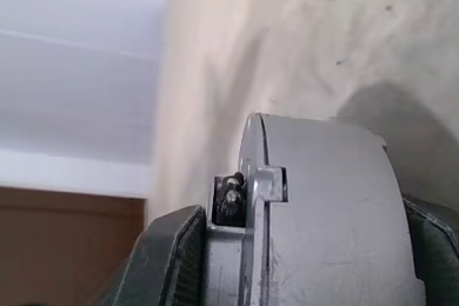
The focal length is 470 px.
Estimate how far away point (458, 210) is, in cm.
9.3
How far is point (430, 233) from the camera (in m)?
0.079
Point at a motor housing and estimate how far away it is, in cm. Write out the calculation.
Position in the image: (326, 278)
Edge pixels: (206, 279), (424, 299)
Size in pixels = √((424 − 206)² + (299 − 279)²) = 219 px
Physical size ≈ 3.8 cm
Distance = focal length × physical size / size in pixels = 470 × 3.8 / 219 = 8.2 cm
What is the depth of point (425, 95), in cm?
10.8
